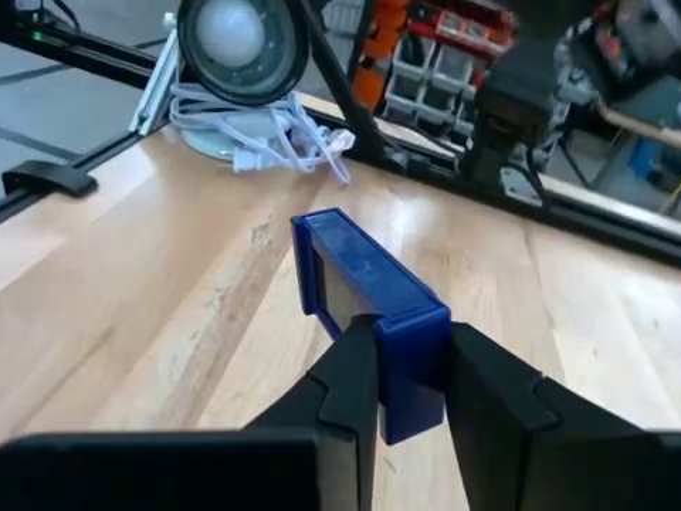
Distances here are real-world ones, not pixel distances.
[request] What distance is there between point (439, 217) and point (88, 61)? A rough figure will do.
[reply] about 0.47m
[request] Checking: how far is point (556, 70) from point (443, 47)? A rough figure will do.
[reply] about 2.01m
[request] Give me the depth of point (74, 331). A rough figure will do.
[reply] about 0.27m
[request] Which is the more faraway one, point (439, 217) or point (362, 74)?
[reply] point (362, 74)
[request] What is the distance between the camera and point (88, 61)? A rough figure will do.
[reply] about 0.57m
[request] How far from the camera would you say point (284, 23) is? A rough figure will do.
[reply] about 0.41m
[request] Farther one, point (556, 70) or point (443, 47)?
[reply] point (443, 47)
